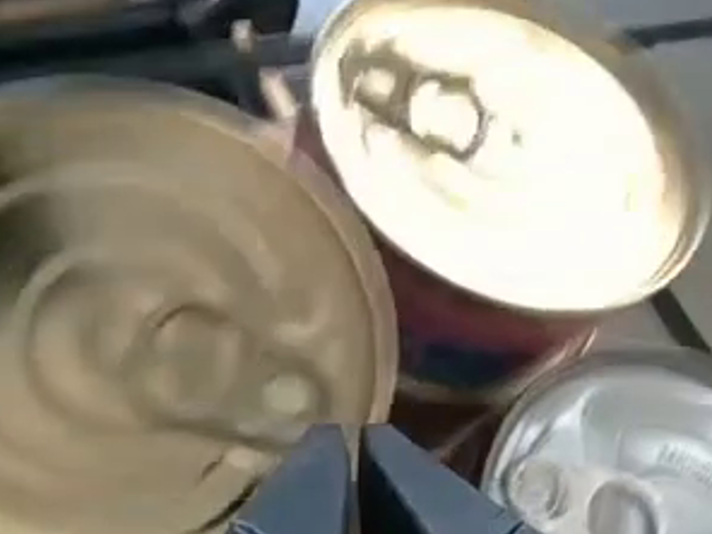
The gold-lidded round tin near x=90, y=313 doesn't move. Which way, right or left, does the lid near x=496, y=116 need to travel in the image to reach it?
left

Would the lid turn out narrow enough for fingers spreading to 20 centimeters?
Yes.

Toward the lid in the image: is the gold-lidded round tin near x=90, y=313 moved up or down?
up

